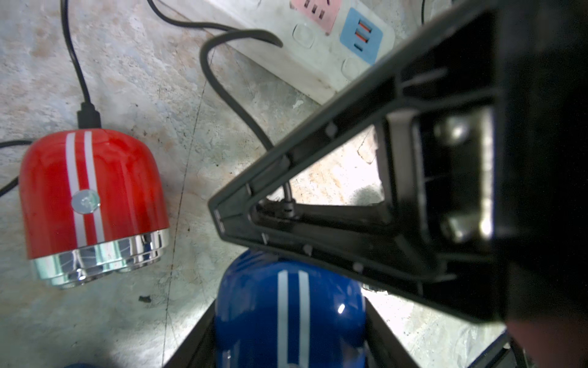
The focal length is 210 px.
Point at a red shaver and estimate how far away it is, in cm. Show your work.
Location: (95, 212)
Edges: (76, 130), (105, 274)
Apparent size = √((105 - 76)² + (274 - 130)²) = 147 px
Actual size ≈ 6.6 cm
Distance = focal length × actual size / apparent size = 210 × 6.6 / 147 = 9.4 cm
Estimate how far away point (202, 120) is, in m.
0.145
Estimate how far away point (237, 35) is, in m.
0.139
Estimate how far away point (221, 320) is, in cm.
6.3
